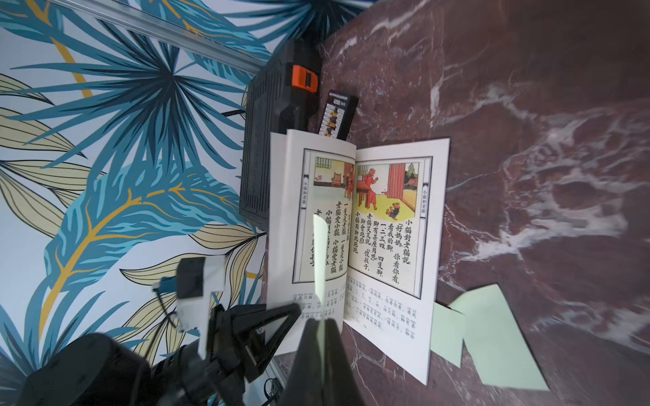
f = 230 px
Can I get the width of the pale green sticky note at pixel (502, 357)? In cm, please.
Answer: About 5.1cm.
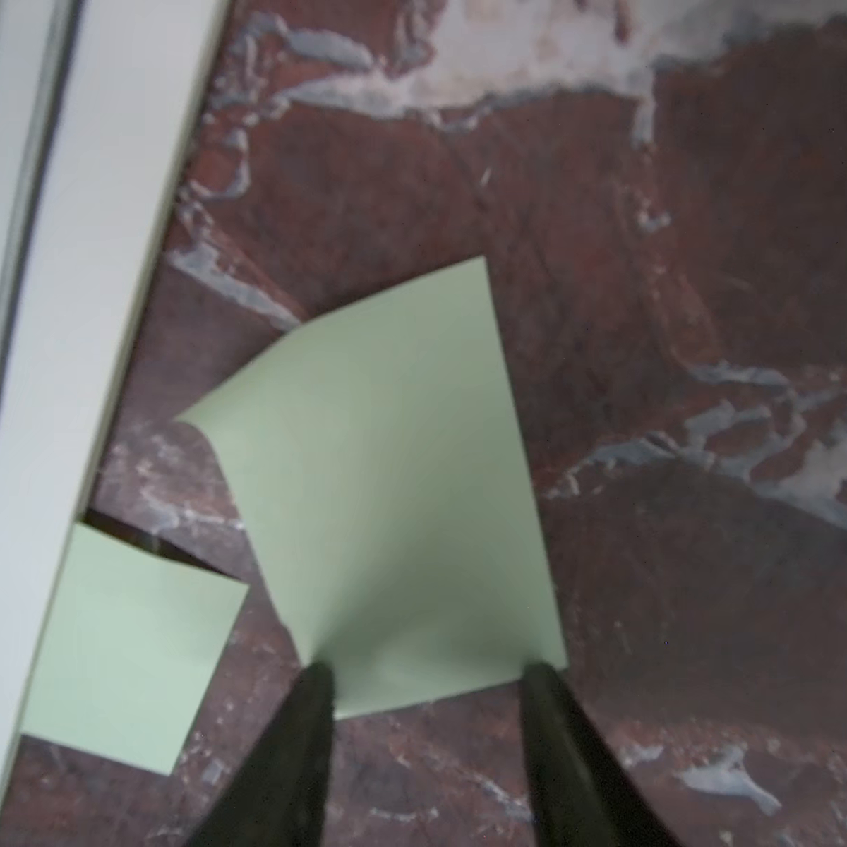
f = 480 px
Can I get the width of the pale green paper sticky note at pixel (361, 430)? In cm, please.
Answer: About 5.1cm.
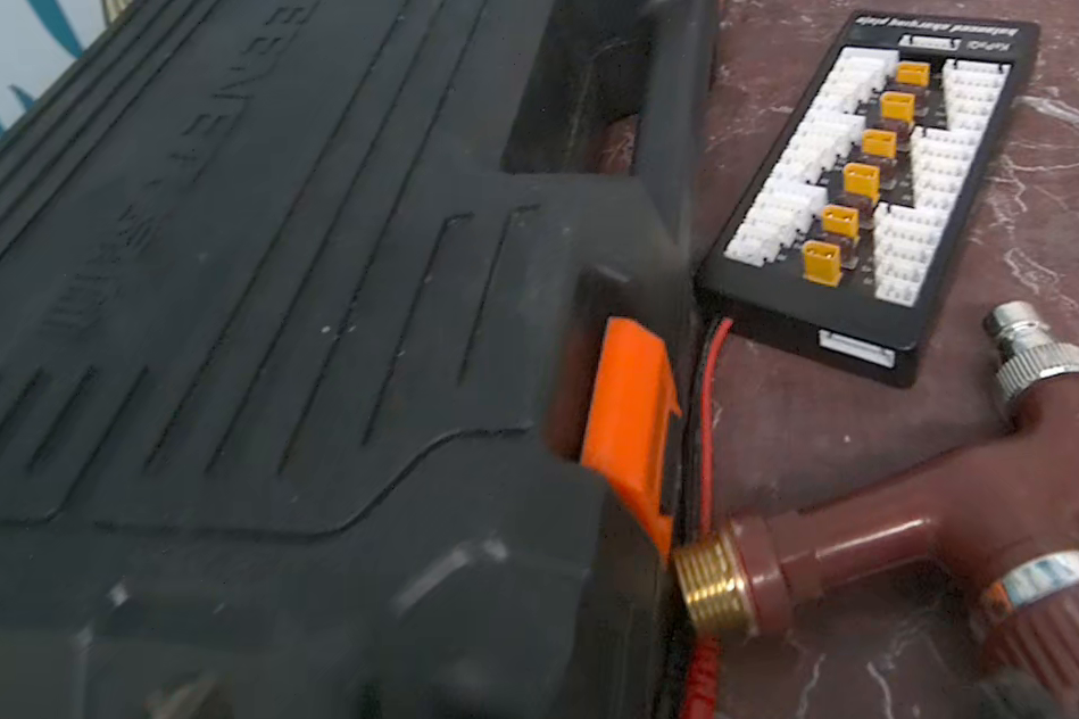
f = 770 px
Can I get the width of the connector board at pixel (829, 261)? In cm, please.
Answer: About 6.4cm.
